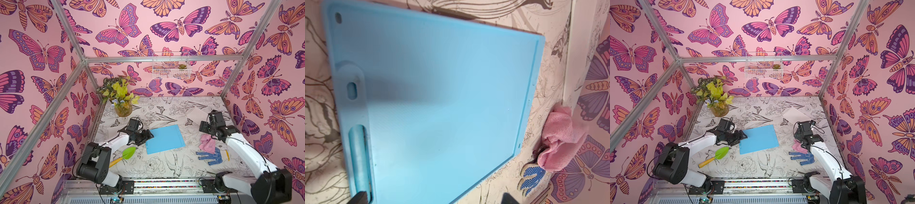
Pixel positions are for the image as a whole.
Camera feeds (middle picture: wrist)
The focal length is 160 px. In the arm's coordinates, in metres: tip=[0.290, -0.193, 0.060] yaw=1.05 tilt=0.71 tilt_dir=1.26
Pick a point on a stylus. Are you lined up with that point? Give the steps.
Stylus: pixel (359, 158)
Spot straight below the gripper: (395, 160)
Gap right in the picture ≈ -0.026 m
Gap up in the picture ≈ 0.013 m
Picture right, in the arm's axes = (cos(yaw), sin(yaw)) = (cos(1.05), sin(1.05)) = (0.498, 0.867)
Picture up, in the arm's axes = (-sin(yaw), cos(yaw)) = (-0.867, 0.498)
Move = gap right × picture right + gap up × picture up = -0.026 × (0.498, 0.867) + 0.013 × (-0.867, 0.498) = (-0.024, -0.016) m
Goal = tip + move = (0.290, -0.193) + (-0.024, -0.016) = (0.266, -0.209) m
Length of the move = √((-0.024)² + (-0.016)²) = 0.029 m
Lined up (within 0.02 m)? 0.029 ≥ 0.02, so no
